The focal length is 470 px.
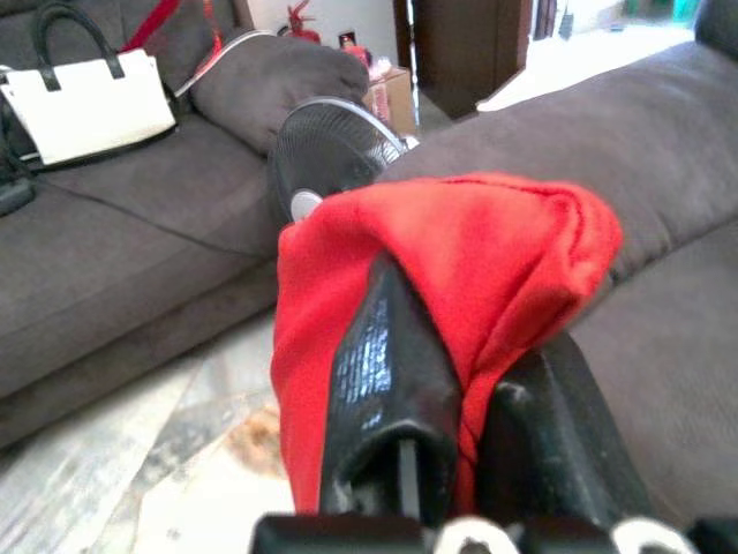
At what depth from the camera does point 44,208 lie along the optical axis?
2.807 feet

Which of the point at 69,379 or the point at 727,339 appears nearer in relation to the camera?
the point at 727,339

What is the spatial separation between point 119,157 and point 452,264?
106.9 cm

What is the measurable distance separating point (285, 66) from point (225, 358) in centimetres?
66.5

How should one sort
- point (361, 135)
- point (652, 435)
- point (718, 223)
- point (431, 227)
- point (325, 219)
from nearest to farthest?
point (431, 227) → point (325, 219) → point (652, 435) → point (718, 223) → point (361, 135)

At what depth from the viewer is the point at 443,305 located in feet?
0.200

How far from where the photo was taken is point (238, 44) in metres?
1.135

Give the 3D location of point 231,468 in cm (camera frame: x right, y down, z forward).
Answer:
(-26.3, 38.3, 90.4)

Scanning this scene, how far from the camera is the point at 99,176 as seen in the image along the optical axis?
909mm

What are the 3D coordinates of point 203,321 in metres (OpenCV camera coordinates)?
(-0.351, 0.110, 1.003)

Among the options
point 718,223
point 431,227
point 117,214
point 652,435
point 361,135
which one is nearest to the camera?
point 431,227

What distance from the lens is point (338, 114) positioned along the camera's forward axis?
0.728m

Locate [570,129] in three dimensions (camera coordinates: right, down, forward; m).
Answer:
(0.235, -0.162, 0.541)

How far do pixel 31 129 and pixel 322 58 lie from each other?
61.2 cm

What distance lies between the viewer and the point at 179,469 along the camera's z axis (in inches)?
35.97

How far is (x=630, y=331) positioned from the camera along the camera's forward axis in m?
0.471

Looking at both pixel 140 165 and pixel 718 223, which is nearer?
pixel 718 223

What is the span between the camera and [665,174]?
0.534 m

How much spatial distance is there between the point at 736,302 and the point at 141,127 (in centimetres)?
109.5

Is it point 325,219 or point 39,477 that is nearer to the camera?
point 325,219

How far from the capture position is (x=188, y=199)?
2.882ft

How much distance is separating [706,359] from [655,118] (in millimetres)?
307

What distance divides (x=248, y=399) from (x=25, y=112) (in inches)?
29.24
